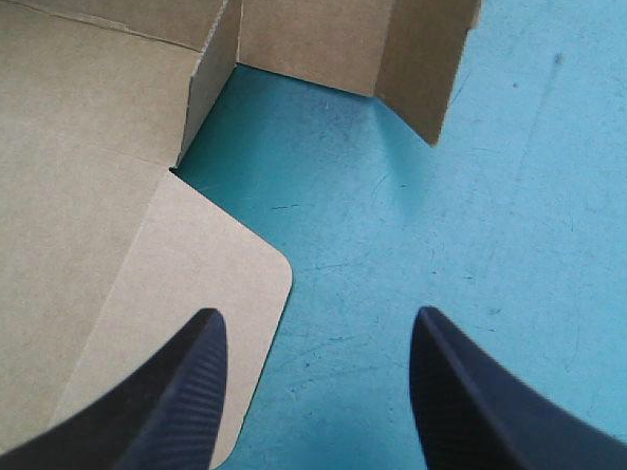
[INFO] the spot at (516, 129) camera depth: 34.1 centimeters.
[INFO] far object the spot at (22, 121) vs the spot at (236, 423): The spot at (22, 121).
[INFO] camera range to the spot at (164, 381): 8.8 centimeters.
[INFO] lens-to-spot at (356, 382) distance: 29.1 centimeters.
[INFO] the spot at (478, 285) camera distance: 30.8 centimeters.
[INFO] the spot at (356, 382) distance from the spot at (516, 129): 19.2 centimeters.
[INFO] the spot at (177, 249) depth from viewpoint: 31.7 centimeters.
